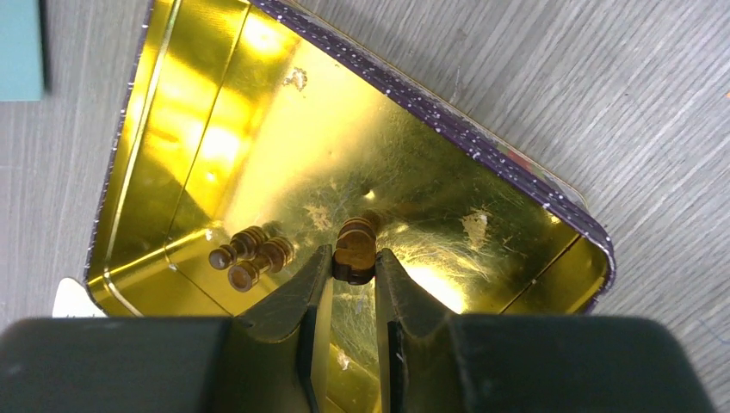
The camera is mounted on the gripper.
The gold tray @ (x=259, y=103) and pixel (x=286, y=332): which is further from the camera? The gold tray @ (x=259, y=103).
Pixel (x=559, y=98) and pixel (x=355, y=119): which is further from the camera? Pixel (x=355, y=119).
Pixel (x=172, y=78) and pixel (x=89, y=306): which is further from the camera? Pixel (x=89, y=306).
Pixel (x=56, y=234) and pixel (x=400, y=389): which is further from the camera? Pixel (x=56, y=234).
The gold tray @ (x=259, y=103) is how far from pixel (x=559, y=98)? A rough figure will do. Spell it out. Thirteen centimetres.
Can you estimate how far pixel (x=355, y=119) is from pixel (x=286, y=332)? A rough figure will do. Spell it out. Twelve centimetres.
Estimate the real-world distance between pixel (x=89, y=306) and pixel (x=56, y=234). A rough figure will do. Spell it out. Six centimetres.
